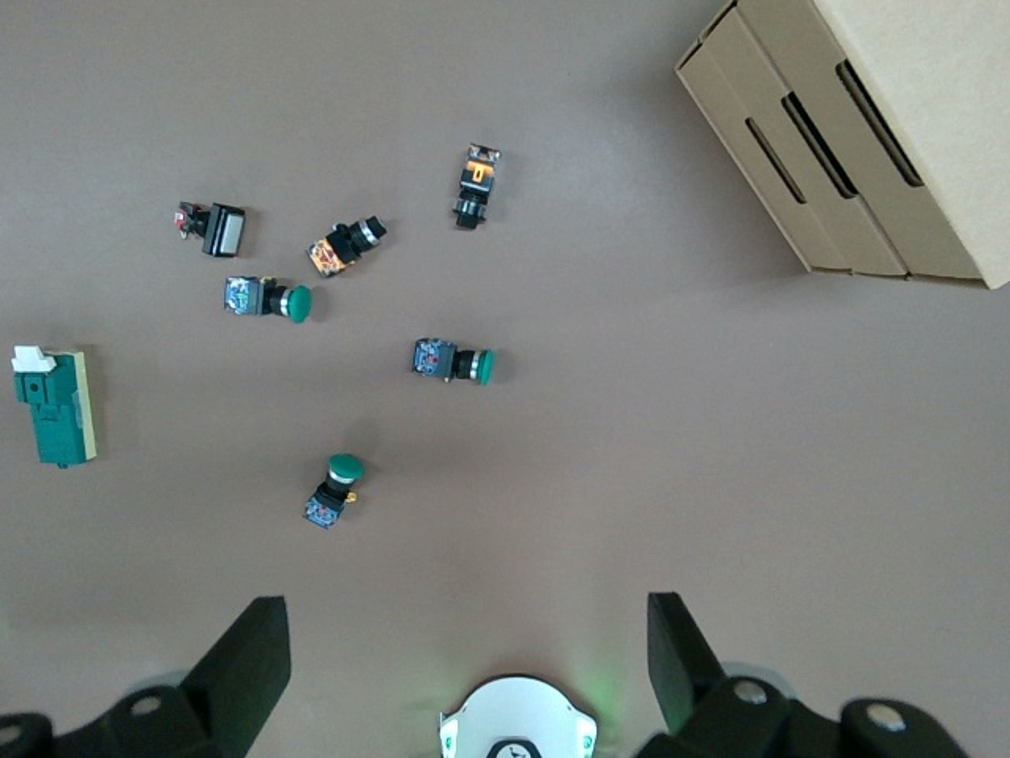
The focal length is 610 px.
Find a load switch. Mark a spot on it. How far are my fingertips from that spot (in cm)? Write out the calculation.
Where the fingertips would meet: pixel (468, 604), depth ~ 16.4 cm
Load switch: pixel (56, 408), depth ~ 63.1 cm
Ahead = object depth - fingertip depth = 63.1 - 16.4 = 46.7 cm
Right of the fingertips ~ -46.2 cm
Down from the fingertips ~ -3.2 cm
Straight-line distance = sqrt(ahead**2 + right**2 + down**2) = sqrt(46.7**2 + (-46.2)**2 + (-3.2)**2) = 65.8 cm
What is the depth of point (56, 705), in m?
0.757
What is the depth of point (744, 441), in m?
0.656
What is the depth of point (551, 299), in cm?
63.0
